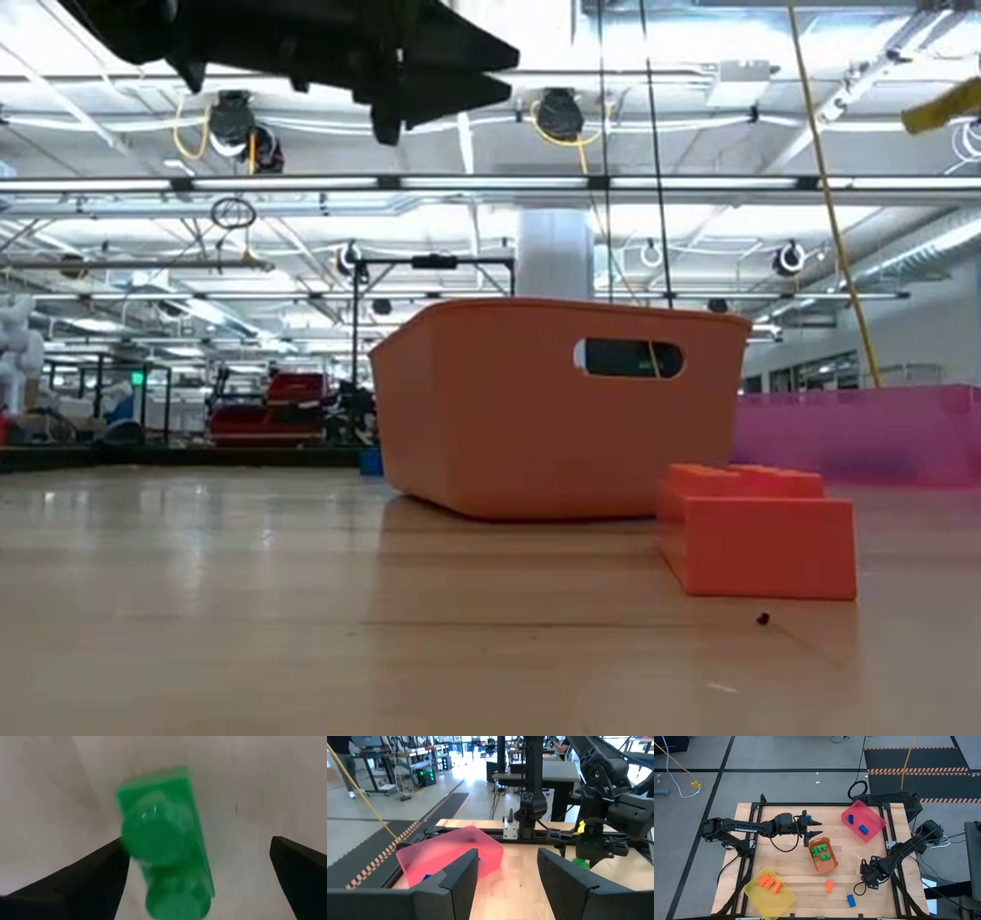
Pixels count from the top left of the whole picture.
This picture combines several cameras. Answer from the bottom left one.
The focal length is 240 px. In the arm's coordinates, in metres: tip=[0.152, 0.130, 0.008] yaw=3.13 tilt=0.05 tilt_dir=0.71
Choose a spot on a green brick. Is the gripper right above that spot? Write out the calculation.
Green brick: pixel (161, 858)
Going straight down, the gripper lands at: (200, 844)
Offset right in the image ≈ -0.015 m
Offset up in the image ≈ 0.008 m, after correcting for the viewing angle (in raw pixels, the point is below the landing spot)
Image right, in the arm's axes = (cos(yaw), sin(yaw)) = (cos(3.13), sin(3.13)) = (-1.000, 0.012)
Image up, in the arm's axes = (-sin(yaw), cos(yaw)) = (-0.012, -1.000)
Move = offset right × image right + offset up × image up = -0.015 × (-1.000, 0.012) + 0.008 × (-0.012, -1.000) = (0.015, -0.008) m
New position = tip + move = (0.152, 0.130) + (0.015, -0.008) = (0.167, 0.122) m
Length of the move = √(0.015² + (-0.008)²) = 0.017 m
Lined up (within 0.02 m)? 0.017 < 0.02, so yes
